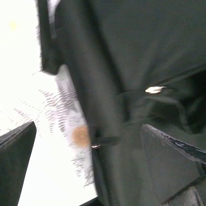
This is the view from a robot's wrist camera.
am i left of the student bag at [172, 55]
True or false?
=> True
